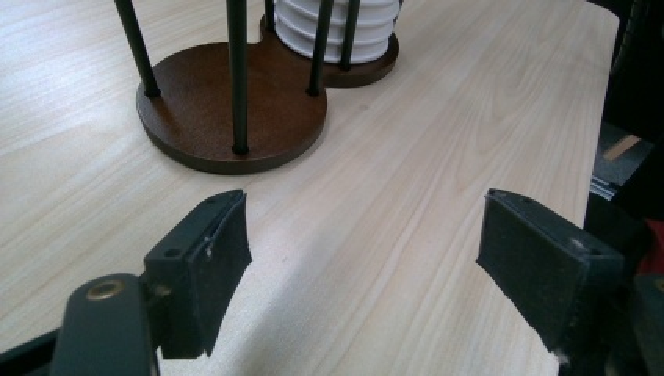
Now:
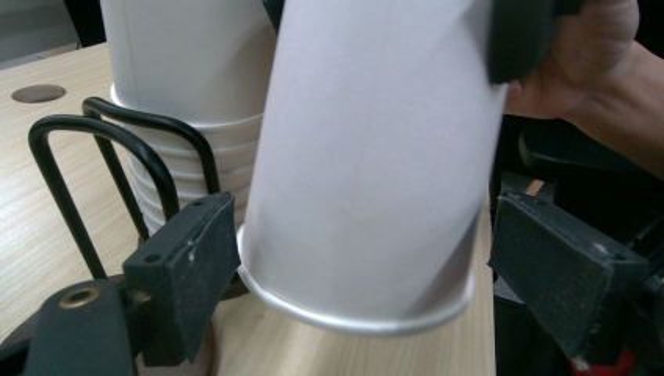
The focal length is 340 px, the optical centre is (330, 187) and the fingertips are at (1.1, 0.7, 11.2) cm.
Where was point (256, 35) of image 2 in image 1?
out of view
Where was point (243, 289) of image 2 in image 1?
[356, 82]
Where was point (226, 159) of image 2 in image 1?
out of view
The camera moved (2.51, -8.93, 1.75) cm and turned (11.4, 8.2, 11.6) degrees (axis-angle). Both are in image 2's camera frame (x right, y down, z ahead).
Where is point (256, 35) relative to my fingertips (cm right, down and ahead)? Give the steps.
In image 1: out of view, so can't triangulate
Depth ≈ 14.4 cm
Right of the camera = (x - centre x) * depth / focal length = (256 - 330) * 14.4 / 340 = -3.1 cm
Down from the camera = (y - centre y) * depth / focal length = (35 - 187) * 14.4 / 340 = -6.4 cm
Offset = (right, down, depth) - fingertips = (-3.1, -6.4, 14.4) - (1.1, 0.7, 11.2) = (-4.2, -7.1, 3.2) cm
Between the fingers? no
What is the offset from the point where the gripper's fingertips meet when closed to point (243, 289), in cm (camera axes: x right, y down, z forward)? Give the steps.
In image 1: (356, 82)
Lens distortion: small
Without the rotation = (356, 82) rotated by (-11.4, -8.2, -11.6) degrees = (293, 154)
Parallax in y = 154 - 289 = -135 px
Pixels from centre = 154 - 187 = -33 px
Depth = (focal length * move down - pixels from centre * move ahead) / parallax = (340 * (-8.93) - (-33) * 1.75) / (-135) = (-3036.2 - (-57.75)) / (-135) = -2978.45 / (-135) = 22.1 cm
Right of the camera = (x - centre x) * depth / focal length = (243 - 330) * 22.1 / 340 = -5.7 cm
Down from the camera = (y - centre y) * depth / focal length = (289 - 187) * 22.1 / 340 = 6.6 cm
Offset = (right, down, depth) - fingertips = (-5.7, 6.6, 22.1) - (1.1, 0.7, 11.2) = (-6.8, 5.9, 10.9) cm
Between the fingers? no
